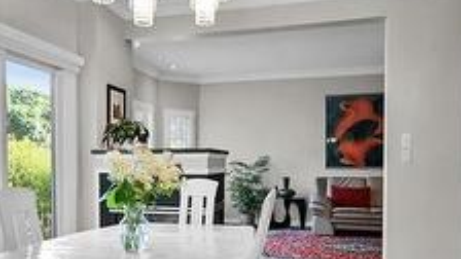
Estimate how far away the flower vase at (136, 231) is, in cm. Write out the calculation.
Edge pixels: (134, 204), (135, 252)
Actual span ≈ 20.6 cm
Span in the image = sqrt((135 - 134)^2 + (252 - 204)^2) = 48 px
Focal length ≈ 480 px
Distance = focal length * actual span / span in the image = 480 * 20.6 / 48 = 206.0 cm
